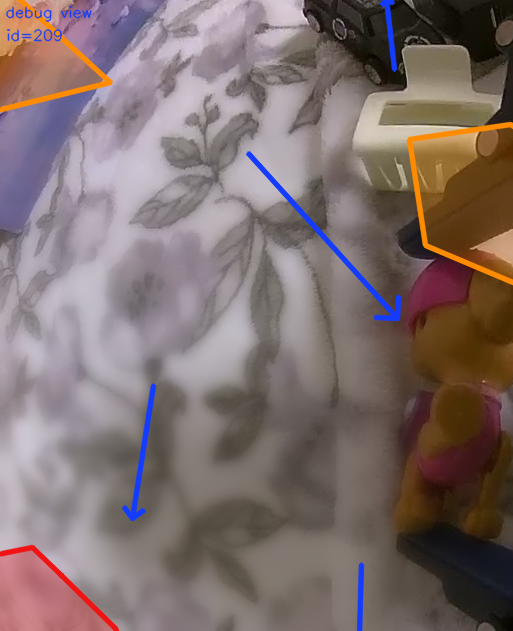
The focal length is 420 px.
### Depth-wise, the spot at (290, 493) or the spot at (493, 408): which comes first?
The spot at (493, 408)

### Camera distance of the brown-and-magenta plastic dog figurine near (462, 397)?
About 8.6 cm

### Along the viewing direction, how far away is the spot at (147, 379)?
About 18.6 cm

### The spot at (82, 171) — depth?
About 24.7 cm

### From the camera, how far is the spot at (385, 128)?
About 11.9 cm

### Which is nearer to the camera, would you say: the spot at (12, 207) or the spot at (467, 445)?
The spot at (467, 445)

